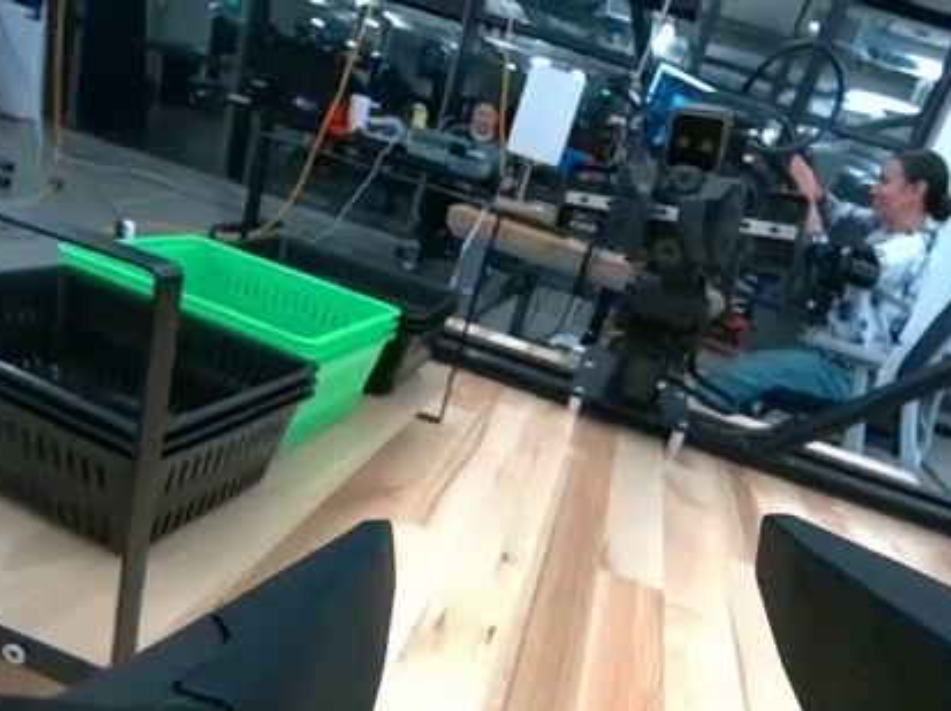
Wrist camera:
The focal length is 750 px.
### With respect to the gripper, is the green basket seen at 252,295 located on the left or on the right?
left

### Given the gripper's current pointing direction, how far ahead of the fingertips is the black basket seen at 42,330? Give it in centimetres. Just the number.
26.9

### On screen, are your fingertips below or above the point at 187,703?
above

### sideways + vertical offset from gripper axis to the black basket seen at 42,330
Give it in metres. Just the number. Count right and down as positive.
[-0.245, 0.028]

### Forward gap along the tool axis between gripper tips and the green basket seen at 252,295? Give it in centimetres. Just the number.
37.7

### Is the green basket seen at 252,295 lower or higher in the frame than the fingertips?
higher

